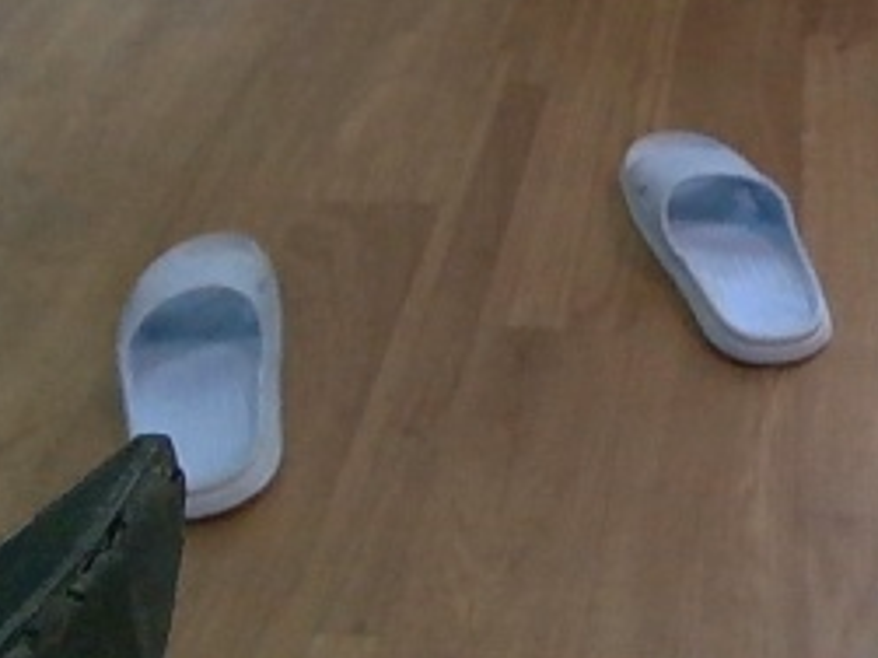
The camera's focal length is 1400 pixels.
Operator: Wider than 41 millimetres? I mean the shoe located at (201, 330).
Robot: Yes.
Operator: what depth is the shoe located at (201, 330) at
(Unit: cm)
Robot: About 87.0 centimetres.
